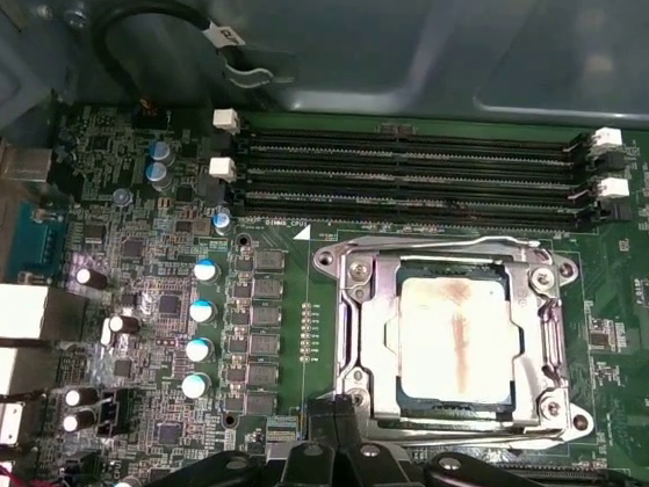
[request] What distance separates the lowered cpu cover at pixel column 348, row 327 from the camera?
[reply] From the lens, the lowered cpu cover at pixel column 348, row 327 is about 16.9 centimeters away.
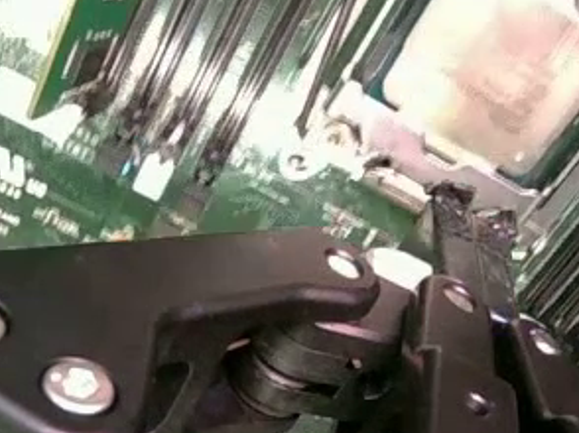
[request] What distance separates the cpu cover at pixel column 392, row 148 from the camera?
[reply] From the lens, the cpu cover at pixel column 392, row 148 is about 19.2 centimeters away.
